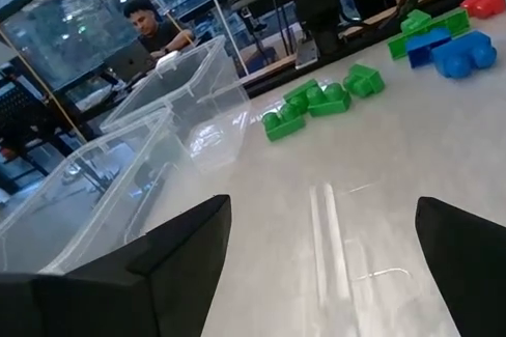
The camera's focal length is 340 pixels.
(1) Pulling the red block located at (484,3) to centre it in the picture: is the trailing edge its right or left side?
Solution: right
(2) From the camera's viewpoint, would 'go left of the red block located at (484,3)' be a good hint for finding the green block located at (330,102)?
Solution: yes
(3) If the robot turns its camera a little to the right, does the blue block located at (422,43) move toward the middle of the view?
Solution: yes
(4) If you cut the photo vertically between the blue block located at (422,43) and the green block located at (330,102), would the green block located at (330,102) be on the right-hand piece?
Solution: no
